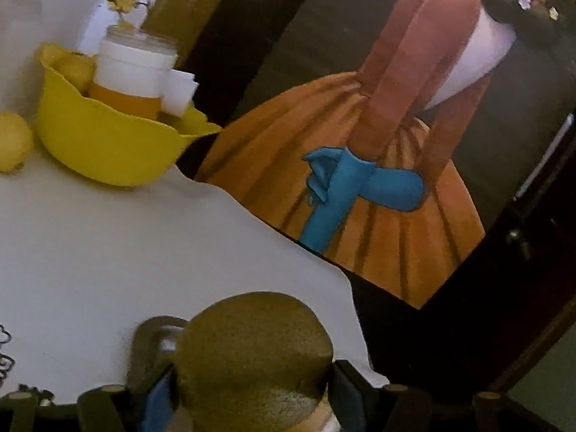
[request] What is the depth value of the brown kiwi at pixel column 251, row 361 (inches)?
[reply] It's roughly 5.1 inches from the lens.
[request] How much jaw opening does the brown kiwi at pixel column 251, row 361 require (inches)?
[reply] I'd estimate 2.1 inches.
[request] Quick check: how far is the orange dress at pixel column 364, row 110 from the brown kiwi at pixel column 251, row 361 (inches)?
[reply] About 28.2 inches, straight-line.
[request] What's the range from the camera to the orange dress at pixel column 364, row 110 (inches)?
[reply] Depth: 29.1 inches.
